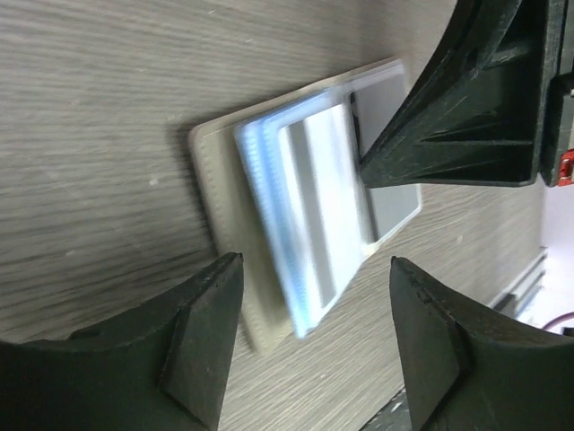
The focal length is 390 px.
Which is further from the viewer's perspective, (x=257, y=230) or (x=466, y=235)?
(x=466, y=235)

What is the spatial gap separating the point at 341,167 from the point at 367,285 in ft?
0.302

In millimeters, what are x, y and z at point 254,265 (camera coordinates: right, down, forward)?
(-13, 21, 163)

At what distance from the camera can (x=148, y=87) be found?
129 mm

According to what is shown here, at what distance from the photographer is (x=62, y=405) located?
54mm

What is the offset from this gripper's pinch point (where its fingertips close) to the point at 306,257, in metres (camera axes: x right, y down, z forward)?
(-0.003, -0.001, 0.012)

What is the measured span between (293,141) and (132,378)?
104 millimetres

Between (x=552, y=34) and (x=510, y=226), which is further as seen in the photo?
(x=510, y=226)

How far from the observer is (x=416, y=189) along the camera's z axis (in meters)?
0.245

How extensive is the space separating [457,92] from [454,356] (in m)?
0.109

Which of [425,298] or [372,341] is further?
[372,341]

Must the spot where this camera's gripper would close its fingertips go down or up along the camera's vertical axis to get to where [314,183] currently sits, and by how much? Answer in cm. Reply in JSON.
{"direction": "up", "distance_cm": 3.2}

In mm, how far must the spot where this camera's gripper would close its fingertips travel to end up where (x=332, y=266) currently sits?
30

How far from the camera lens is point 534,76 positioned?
0.426 ft

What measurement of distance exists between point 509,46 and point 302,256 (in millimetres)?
109

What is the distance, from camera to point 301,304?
163 mm

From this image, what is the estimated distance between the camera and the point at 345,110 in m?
0.181

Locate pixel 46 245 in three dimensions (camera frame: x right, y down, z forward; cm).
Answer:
(-6.7, 0.8, 11.5)

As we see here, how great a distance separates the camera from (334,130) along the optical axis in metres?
0.170

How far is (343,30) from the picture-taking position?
0.193 meters

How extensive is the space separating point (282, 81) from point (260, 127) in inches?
1.72

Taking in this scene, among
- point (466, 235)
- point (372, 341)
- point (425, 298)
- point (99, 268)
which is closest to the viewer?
point (425, 298)

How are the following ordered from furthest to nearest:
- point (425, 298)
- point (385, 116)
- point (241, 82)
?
point (385, 116) → point (241, 82) → point (425, 298)

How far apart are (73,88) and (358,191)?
124mm

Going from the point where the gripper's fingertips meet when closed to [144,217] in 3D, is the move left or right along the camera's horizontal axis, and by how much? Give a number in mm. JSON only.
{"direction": "left", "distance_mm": 58}

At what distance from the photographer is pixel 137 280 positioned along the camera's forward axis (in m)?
0.134

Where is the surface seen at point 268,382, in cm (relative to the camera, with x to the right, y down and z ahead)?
(-0.8, 7.9, 18.4)
